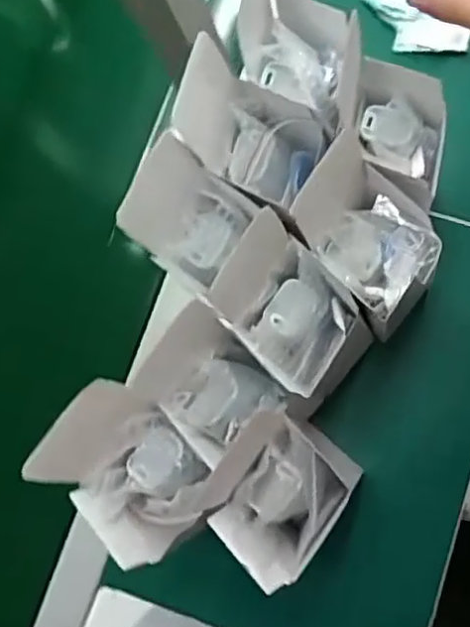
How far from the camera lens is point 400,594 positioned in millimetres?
571

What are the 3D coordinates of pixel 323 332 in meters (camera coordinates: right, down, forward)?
(0.070, 0.015, 0.471)

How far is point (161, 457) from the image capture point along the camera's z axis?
451 millimetres

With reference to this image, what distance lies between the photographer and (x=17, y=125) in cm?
90.5

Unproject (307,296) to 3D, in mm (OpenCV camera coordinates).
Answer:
(56, -13, 460)

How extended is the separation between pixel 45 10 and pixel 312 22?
57.6cm

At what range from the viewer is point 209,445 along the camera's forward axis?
1.407 ft

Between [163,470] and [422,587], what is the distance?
0.959 ft

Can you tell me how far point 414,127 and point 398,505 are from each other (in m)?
0.349

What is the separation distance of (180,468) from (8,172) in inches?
23.38

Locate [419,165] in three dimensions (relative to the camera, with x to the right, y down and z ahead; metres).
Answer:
(0.143, -0.113, 0.463)

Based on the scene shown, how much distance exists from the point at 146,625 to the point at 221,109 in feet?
1.370

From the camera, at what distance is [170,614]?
0.582 metres

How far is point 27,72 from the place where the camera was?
903 mm

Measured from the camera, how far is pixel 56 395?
83.1cm

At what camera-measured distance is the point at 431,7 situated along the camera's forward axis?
0.351 m

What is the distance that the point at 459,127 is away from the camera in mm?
667

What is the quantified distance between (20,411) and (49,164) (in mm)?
344
